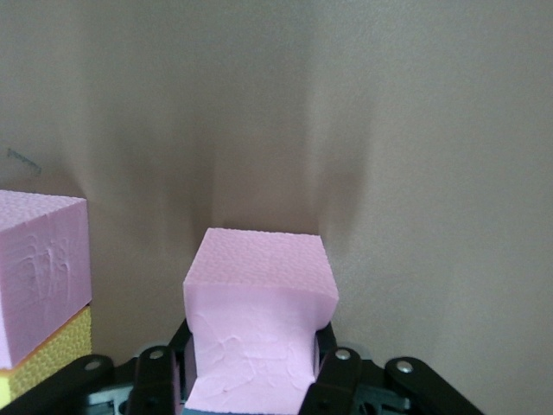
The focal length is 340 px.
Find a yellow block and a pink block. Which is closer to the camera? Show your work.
Yellow block: pixel (70, 343), depth ~ 18.6 cm
Pink block: pixel (45, 259), depth ~ 15.8 cm
Comparison: 15.8 < 18.6
Closer to the camera: pink block
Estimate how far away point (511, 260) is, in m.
0.182
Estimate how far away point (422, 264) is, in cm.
18.5
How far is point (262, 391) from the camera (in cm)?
14.1
